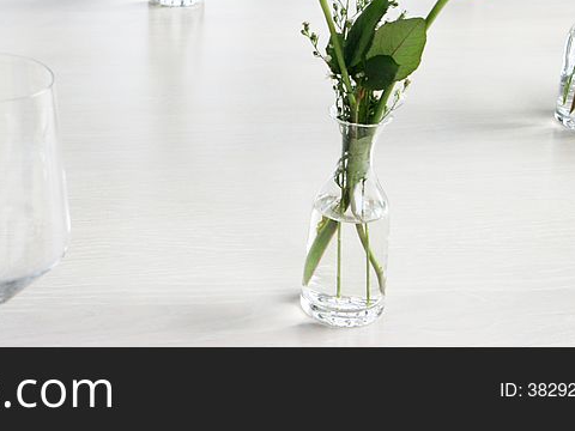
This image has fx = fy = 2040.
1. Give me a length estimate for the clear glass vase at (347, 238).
0.12 m
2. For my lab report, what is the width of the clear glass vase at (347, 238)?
0.05 m
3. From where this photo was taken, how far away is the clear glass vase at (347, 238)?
1.23 m
